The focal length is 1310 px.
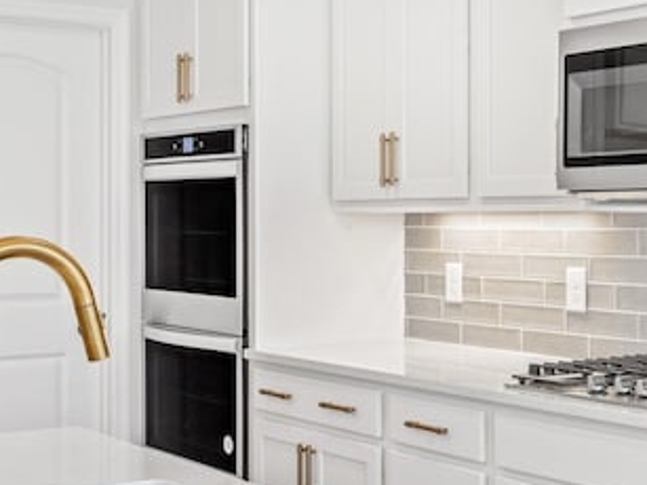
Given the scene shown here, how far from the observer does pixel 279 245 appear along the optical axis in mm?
4326

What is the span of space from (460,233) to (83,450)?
215cm

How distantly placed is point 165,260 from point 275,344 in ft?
2.36

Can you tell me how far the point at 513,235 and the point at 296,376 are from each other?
2.69ft

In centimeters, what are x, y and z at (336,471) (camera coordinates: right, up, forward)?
(4, -68, 385)

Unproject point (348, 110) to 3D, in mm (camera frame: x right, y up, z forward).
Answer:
(85, 434, 4324)

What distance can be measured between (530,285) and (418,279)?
1.95 feet

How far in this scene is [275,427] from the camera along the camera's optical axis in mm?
4150

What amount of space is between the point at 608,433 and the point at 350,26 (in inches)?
76.2

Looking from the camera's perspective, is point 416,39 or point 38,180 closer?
point 416,39

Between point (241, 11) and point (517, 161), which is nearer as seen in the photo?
point (517, 161)

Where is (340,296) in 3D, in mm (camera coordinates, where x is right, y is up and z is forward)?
(59, -184, 4485)

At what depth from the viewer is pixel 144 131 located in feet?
16.3

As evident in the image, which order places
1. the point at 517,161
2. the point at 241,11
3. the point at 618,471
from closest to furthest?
the point at 618,471, the point at 517,161, the point at 241,11

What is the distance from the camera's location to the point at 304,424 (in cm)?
401

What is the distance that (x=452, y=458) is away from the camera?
3.37 metres

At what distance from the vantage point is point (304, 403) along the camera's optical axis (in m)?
4.01

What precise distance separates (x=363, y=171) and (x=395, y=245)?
451mm

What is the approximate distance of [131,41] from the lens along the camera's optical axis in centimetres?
504

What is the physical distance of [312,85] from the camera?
14.5 feet

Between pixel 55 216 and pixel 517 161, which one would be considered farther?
pixel 55 216

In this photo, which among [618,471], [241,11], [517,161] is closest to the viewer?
[618,471]

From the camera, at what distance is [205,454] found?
4518 millimetres
